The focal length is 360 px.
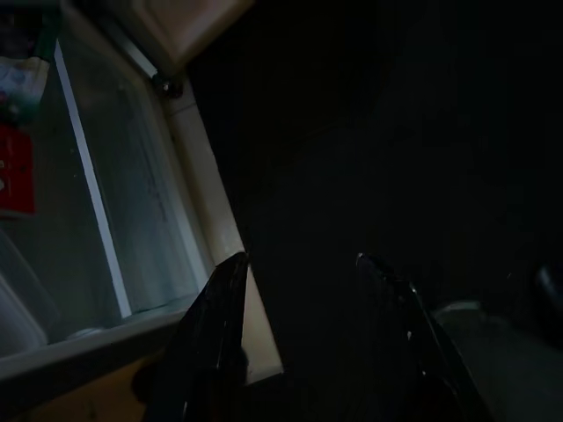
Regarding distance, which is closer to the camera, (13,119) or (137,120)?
(13,119)

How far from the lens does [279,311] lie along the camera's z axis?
0.667 metres

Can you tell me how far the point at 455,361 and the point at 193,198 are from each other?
0.654 meters

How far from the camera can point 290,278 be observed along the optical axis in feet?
2.199

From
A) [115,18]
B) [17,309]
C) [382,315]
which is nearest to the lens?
[382,315]

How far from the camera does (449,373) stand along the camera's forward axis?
0.215ft

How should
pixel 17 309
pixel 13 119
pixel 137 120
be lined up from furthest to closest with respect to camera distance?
pixel 137 120
pixel 13 119
pixel 17 309

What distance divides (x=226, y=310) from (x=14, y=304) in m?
0.356

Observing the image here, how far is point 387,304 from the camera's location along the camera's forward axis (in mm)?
85

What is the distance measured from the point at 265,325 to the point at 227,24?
1.864 feet

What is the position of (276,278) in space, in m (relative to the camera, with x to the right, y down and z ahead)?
(-0.015, 0.128, 0.673)

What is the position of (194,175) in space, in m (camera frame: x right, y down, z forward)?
(-0.174, -0.067, 0.695)

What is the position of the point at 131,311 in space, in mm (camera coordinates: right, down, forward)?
(-198, 132, 463)

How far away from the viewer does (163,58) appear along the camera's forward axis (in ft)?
2.031

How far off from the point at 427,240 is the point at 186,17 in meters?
0.576

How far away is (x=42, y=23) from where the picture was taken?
0.427m

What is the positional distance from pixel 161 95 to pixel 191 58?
0.314ft

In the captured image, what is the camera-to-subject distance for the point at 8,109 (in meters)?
0.393

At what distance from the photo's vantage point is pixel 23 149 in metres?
0.401

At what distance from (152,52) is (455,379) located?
0.663 meters

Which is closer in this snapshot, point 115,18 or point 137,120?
point 115,18

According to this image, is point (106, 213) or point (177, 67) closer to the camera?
point (106, 213)

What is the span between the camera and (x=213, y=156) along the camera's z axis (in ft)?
2.291
